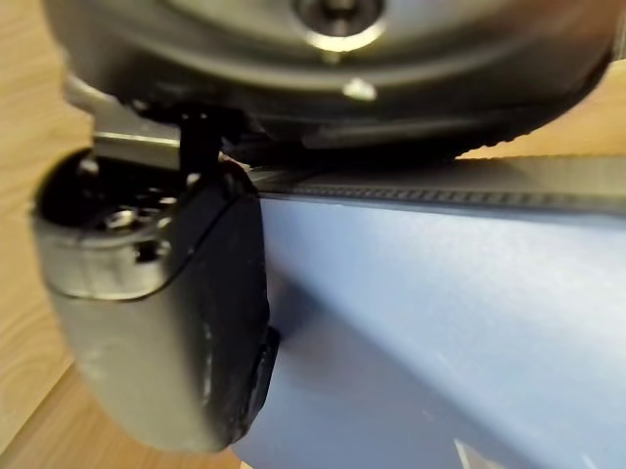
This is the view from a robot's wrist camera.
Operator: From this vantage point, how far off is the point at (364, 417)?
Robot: approximately 93 mm
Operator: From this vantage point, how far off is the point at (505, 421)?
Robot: approximately 62 mm
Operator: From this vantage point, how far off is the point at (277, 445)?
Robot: approximately 137 mm
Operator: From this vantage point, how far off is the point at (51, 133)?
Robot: approximately 307 mm
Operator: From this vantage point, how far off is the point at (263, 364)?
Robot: approximately 85 mm
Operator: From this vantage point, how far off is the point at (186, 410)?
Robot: approximately 63 mm
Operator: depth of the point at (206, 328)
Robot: approximately 60 mm
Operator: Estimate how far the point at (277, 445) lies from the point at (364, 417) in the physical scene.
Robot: approximately 68 mm
